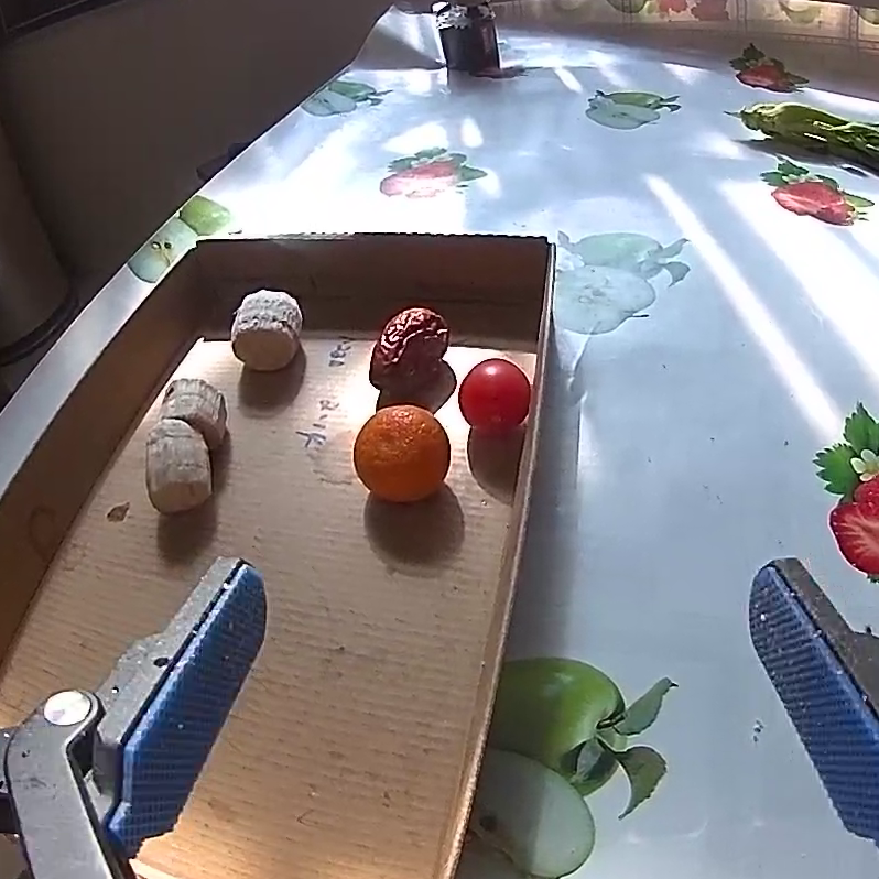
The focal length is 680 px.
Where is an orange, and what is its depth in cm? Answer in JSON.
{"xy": [398, 452], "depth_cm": 23.8}
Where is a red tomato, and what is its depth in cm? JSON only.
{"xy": [496, 392], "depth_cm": 26.5}
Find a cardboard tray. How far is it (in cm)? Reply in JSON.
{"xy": [318, 839], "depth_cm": 16.2}
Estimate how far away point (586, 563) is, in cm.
23.4
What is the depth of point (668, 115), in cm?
52.7
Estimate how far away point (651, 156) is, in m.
0.47
